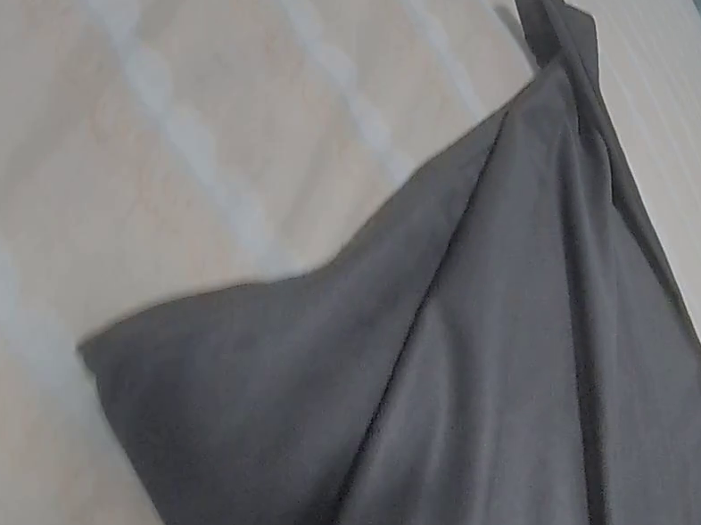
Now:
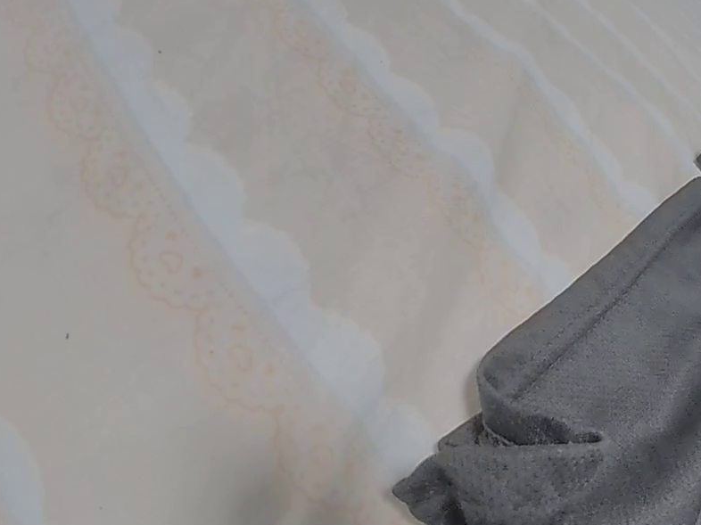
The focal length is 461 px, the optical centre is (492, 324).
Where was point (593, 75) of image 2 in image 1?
out of view
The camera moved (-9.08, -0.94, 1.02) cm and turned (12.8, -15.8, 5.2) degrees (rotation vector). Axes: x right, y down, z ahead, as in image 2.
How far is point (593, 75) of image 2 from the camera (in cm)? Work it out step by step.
In image 1: out of view, so can't triangulate
Estimated depth: about 23.2 cm
